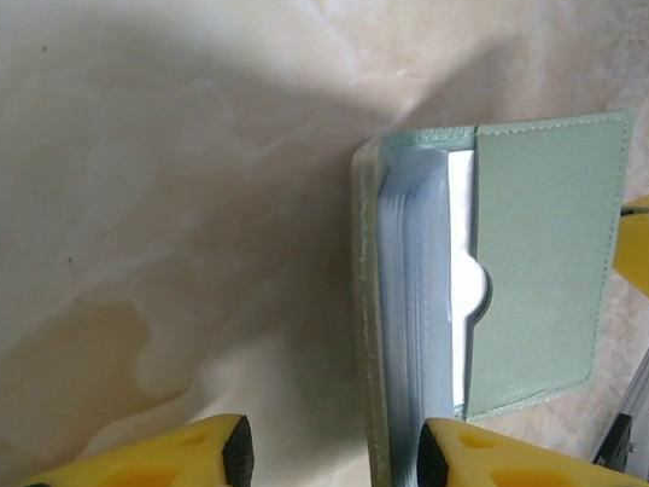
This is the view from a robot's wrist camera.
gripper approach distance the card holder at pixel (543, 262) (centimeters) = 7
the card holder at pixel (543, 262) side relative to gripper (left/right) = right
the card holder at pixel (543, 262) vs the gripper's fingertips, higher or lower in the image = higher
